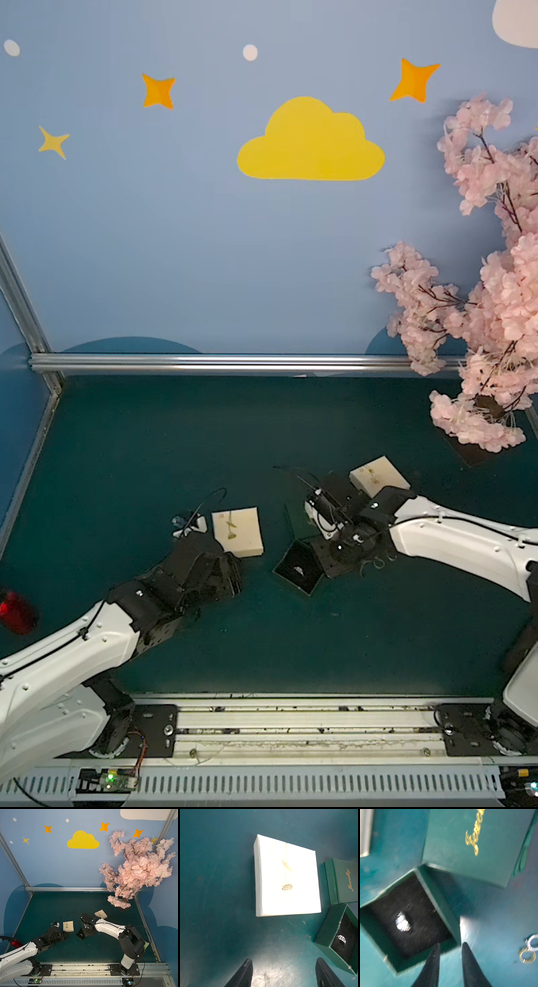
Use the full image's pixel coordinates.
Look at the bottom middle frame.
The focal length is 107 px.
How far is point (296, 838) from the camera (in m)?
0.192
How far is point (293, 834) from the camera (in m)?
0.190
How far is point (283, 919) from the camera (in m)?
0.162
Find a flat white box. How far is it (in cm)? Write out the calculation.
Location: (287, 876)
Edges: (284, 842), (288, 914)
Apparent span = √((288 − 284)² + (914 − 842)²) = 72 px
Real span ≈ 8.5 cm
Distance from the camera = focal length × real span ÷ apparent span = 107 × 8.5 ÷ 72 = 12.6 cm
